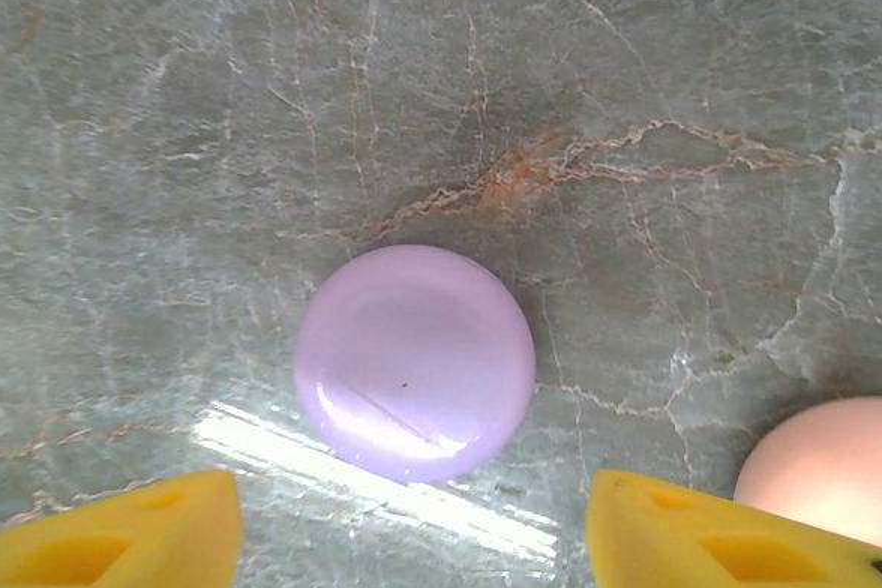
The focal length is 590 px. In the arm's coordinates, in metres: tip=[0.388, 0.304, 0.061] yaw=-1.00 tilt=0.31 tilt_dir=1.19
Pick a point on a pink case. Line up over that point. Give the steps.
Pink case: pixel (822, 473)
Going straight down, the gripper lands at: (433, 435)
Gap right in the image ≈ 0.071 m
Gap up in the image ≈ -0.004 m
Image right, in the arm's axes = (cos(yaw), sin(yaw)) = (cos(-1.00), sin(-1.00)) = (0.540, -0.841)
Image up, in the arm's axes = (-sin(yaw), cos(yaw)) = (0.841, 0.540)
Move = gap right · image right + gap up · image up = 0.071 · (0.540, -0.841) + (-0.004) · (0.841, 0.540) = (0.035, -0.062) m
Target = tip + move = (0.388, 0.304) + (0.035, -0.062) = (0.423, 0.242) m
Length of the move = √(0.035² + (-0.062)²) = 0.071 m
Lined up before moving (within 0.02 m)? 0.071 ≥ 0.02, so no
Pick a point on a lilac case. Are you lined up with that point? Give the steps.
Lilac case: pixel (414, 363)
Going straight down, the gripper lands at: (433, 435)
Gap right in the image ≈ -0.004 m
Gap up in the image ≈ 0.014 m
Image right, in the arm's axes = (cos(yaw), sin(yaw)) = (cos(-1.00), sin(-1.00)) = (0.540, -0.841)
Image up, in the arm's axes = (-sin(yaw), cos(yaw)) = (0.841, 0.540)
Move = gap right · image right + gap up · image up = -0.004 · (0.540, -0.841) + 0.014 · (0.841, 0.540) = (0.010, 0.011) m
Target = tip + move = (0.388, 0.304) + (0.010, 0.011) = (0.398, 0.315) m
Length of the move = √(0.010² + 0.011²) = 0.015 m
Lined up (within 0.02 m)? 0.015 < 0.02, so yes
